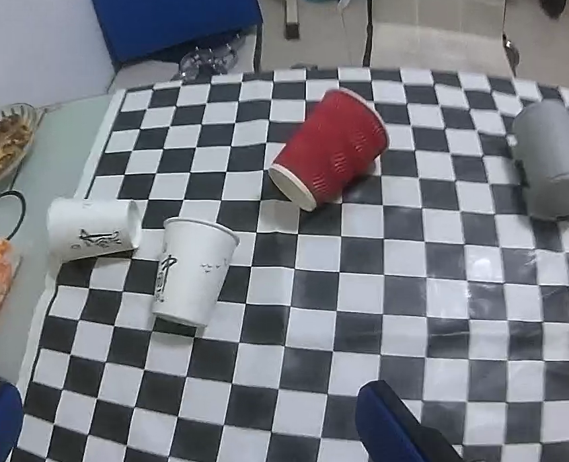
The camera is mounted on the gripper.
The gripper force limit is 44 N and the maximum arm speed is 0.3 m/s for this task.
> From where this photo was taken, how far away is the red cup at [333, 157]? Tell me briefly.
That's 40.7 centimeters.
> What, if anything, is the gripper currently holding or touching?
The gripper is not holding anything.
> So how far is the checkered tablecloth at [252, 446] from the red cup at [333, 157]? Tell me briefly.
My estimate is 28.3 centimeters.
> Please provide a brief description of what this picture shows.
Several cups, including white, red and grey ones, are placed on a black and white checkered surface, with dark blue gripper fingers visible at the lower edge.
> How far away does the checkered tablecloth at [252, 446] sit from the point where this was shot? Tell me briefly.
It's roughly 33.6 centimeters from the lens.
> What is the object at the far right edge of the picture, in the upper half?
A grey cup or mug
> So how far away from us is the point at [224, 292] in this picture? Tell me briefly.
Roughly 41.3 centimeters.
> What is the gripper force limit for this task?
44 N
